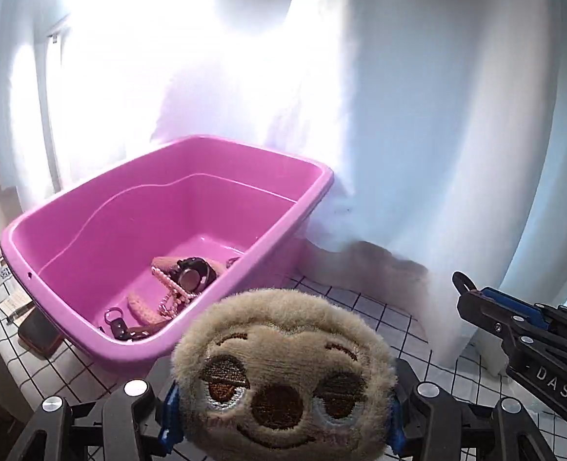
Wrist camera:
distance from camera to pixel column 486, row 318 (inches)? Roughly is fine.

6 in

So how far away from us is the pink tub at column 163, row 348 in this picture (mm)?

146 mm

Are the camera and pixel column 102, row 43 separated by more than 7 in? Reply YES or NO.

YES

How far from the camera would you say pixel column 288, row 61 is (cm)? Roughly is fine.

34 cm

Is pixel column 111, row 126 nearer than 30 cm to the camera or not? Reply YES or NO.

NO

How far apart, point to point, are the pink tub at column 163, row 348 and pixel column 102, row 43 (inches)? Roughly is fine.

23 in

